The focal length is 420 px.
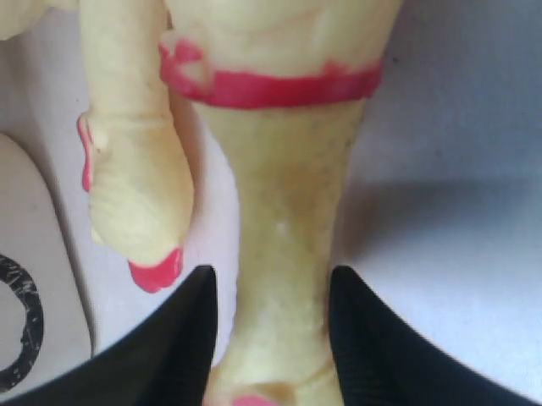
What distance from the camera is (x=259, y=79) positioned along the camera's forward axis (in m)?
0.082

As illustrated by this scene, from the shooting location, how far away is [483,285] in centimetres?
12.0

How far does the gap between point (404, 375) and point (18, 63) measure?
0.227m

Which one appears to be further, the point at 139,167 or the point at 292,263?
the point at 139,167

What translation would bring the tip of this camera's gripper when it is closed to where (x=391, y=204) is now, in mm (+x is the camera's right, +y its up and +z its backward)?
(36, 26, -8)

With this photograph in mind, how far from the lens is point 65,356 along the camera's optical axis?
0.215 m

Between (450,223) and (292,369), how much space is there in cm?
6.0

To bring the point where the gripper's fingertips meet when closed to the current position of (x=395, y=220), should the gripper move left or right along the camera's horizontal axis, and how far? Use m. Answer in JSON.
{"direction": "right", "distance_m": 0.037}

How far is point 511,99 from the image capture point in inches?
4.17

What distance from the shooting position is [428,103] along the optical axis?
0.381 ft

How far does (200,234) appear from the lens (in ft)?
0.568

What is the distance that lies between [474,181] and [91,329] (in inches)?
8.34

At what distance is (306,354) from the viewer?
109 millimetres

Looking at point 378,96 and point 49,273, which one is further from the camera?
point 49,273

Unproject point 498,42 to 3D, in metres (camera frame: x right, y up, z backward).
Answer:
(0.057, 0.035, -0.105)

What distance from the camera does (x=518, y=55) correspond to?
0.103 metres

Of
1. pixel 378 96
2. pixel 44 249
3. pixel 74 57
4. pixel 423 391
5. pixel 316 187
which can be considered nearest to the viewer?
pixel 423 391

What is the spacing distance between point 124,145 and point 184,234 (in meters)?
0.039

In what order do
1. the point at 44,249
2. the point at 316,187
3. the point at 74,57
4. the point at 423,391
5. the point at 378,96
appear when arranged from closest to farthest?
the point at 423,391
the point at 316,187
the point at 378,96
the point at 74,57
the point at 44,249

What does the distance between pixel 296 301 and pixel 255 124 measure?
4.7 cm

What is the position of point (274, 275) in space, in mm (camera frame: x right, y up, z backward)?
(1, -23, -104)

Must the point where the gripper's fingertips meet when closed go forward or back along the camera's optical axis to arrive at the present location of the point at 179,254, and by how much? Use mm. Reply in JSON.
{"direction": "forward", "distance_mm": 37}

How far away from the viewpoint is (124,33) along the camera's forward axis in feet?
0.435

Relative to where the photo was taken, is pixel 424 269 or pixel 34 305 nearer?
pixel 424 269

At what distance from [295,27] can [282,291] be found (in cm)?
6.3

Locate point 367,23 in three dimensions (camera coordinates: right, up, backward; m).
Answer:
(0.018, 0.031, -0.080)

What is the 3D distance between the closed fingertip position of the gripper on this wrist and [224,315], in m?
0.064
